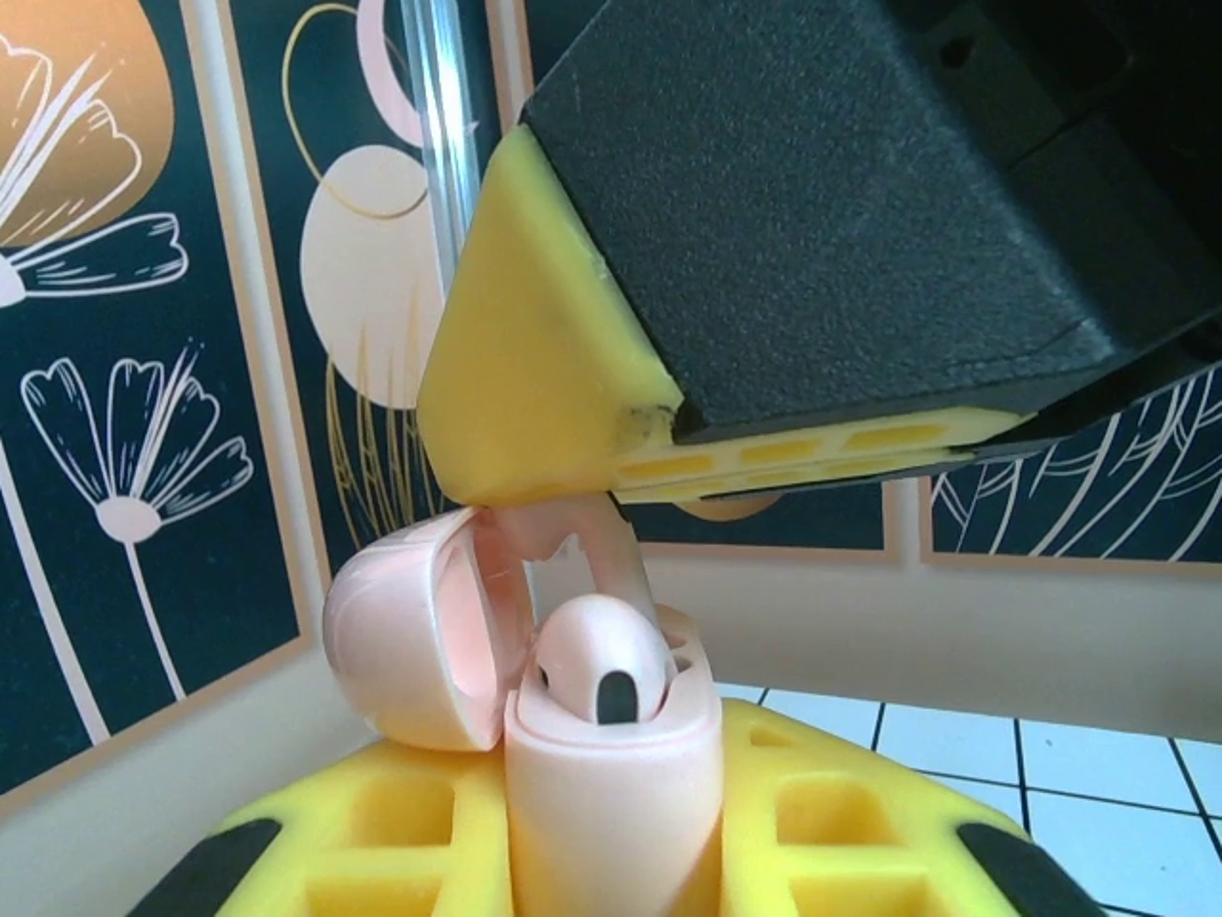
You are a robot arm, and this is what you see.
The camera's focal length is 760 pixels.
How wide do my fingers need to spread to hold the pale pink earbud seen at (604, 663), in centimetres?
Answer: 1.3
Please give distance of the pale pink earbud seen at (604, 663) from the small salmon-pink plastic charging case seen at (434, 640). I need it in centimetres.
Answer: 1.6
The small salmon-pink plastic charging case seen at (434, 640) — depth, in centimetres?
Answer: 7.2
